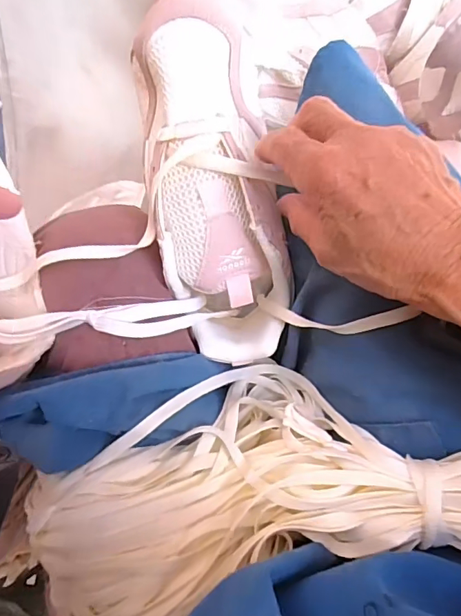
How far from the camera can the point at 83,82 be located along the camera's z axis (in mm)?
619

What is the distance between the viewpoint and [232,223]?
0.293 meters

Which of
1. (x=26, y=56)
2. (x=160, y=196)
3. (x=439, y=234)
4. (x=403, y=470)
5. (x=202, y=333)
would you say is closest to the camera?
(x=439, y=234)

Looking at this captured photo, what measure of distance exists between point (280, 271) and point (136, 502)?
0.543 feet

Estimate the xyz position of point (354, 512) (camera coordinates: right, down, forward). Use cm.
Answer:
(7.0, 11.5, 26.6)

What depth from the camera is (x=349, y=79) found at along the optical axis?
0.324 m

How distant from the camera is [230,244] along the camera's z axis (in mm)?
295

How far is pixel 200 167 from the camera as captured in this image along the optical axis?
0.927ft

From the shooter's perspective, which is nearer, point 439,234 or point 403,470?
point 439,234

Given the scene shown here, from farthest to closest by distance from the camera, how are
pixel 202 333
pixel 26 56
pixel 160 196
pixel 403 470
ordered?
pixel 26 56 > pixel 202 333 > pixel 160 196 > pixel 403 470

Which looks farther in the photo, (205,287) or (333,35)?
(333,35)

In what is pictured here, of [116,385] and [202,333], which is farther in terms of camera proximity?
[202,333]

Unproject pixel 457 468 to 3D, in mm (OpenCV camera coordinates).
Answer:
(122, 87, 256)

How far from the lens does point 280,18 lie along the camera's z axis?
0.463 metres

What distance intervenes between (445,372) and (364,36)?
37.8 centimetres

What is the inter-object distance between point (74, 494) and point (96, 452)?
2.8 centimetres

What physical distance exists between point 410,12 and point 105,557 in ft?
1.831

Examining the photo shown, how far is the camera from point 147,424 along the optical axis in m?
0.281

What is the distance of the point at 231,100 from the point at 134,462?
0.760 ft

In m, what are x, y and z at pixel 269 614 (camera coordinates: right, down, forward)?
(0.016, 0.126, 0.193)

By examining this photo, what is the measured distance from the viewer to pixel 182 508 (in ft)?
0.903

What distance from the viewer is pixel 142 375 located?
0.950 feet

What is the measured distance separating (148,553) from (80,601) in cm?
6.3
